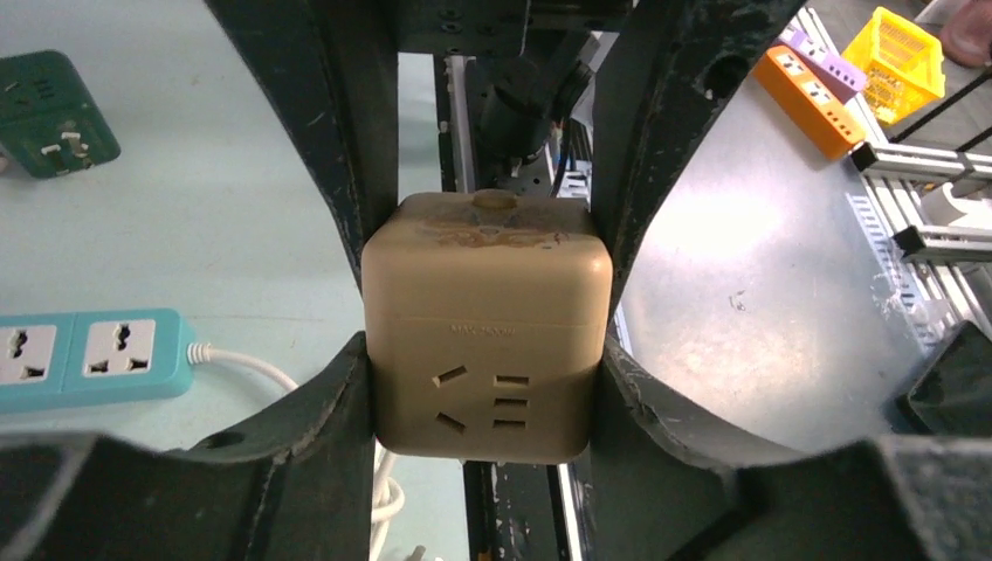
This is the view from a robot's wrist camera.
The distance between the lens and the beige cube socket is 10.7cm.
To grasp the beige cube socket, the gripper must open about 5.4cm.
